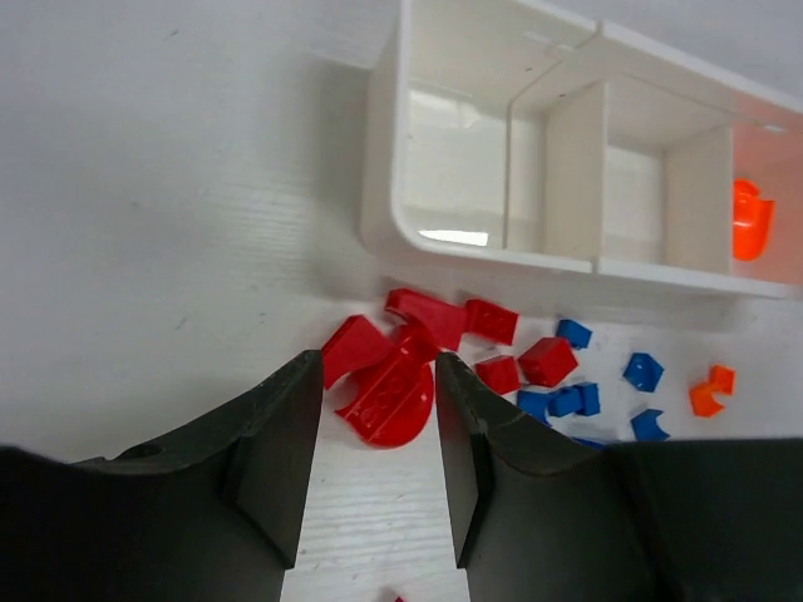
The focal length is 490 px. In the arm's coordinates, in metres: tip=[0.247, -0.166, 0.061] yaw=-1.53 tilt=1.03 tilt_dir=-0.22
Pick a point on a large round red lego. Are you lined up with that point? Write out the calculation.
Large round red lego: pixel (392, 399)
Where the gripper would land if lowered straight down: (344, 359)
Offset right in the image ≈ 0.019 m
Offset up in the image ≈ -0.016 m
Image right, in the arm's axes = (cos(yaw), sin(yaw)) = (cos(-1.53), sin(-1.53)) = (0.041, -0.999)
Image up, in the arm's axes = (-sin(yaw), cos(yaw)) = (0.999, 0.041)
Move = offset right × image right + offset up × image up = 0.019 × (0.041, -0.999) + (-0.016) × (0.999, 0.041) = (-0.015, -0.020) m
New position = tip + move = (0.247, -0.166) + (-0.015, -0.020) = (0.232, -0.186) m
Length of the move = √((-0.015)² + (-0.020)²) = 0.025 m
Lined up (within 0.02 m)? 0.025 ≥ 0.02, so no
